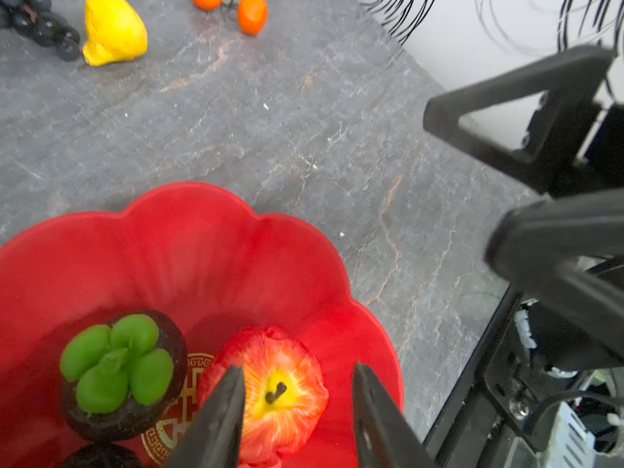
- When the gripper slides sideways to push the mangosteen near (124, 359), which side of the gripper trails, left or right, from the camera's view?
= right
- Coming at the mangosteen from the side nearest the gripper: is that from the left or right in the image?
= right
